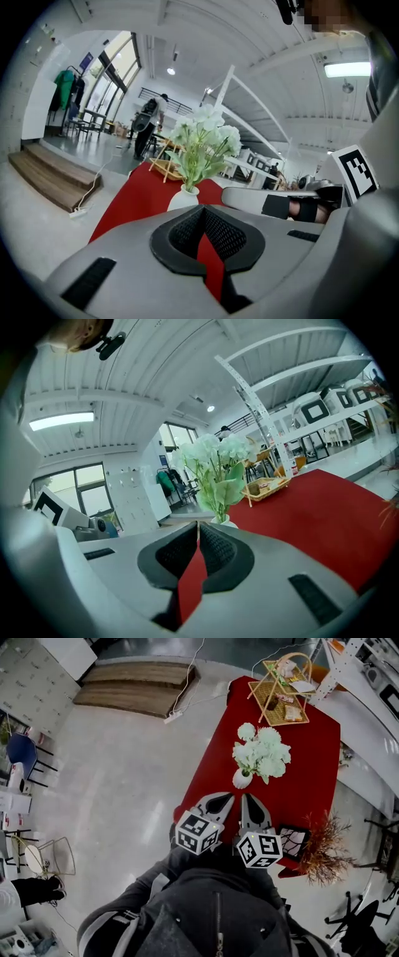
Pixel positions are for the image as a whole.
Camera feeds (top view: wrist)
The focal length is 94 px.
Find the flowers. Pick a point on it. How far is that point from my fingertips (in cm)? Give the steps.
Where the fingertips would meet: at (208, 202), depth ≈ 11.0 cm
Flowers: at (205, 140), depth ≈ 16.8 cm
Ahead = object depth - fingertip depth = 16.8 - 11.0 = 5.8 cm
Right of the fingertips ≈ -0.2 cm
Down from the fingertips ≈ -8.7 cm
Distance = √(ahead² + right² + down²) = √(5.8² + (-0.2)² + (-8.7)²) = 10.5 cm
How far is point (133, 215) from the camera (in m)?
0.180
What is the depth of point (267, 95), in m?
1.717
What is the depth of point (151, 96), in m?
4.922
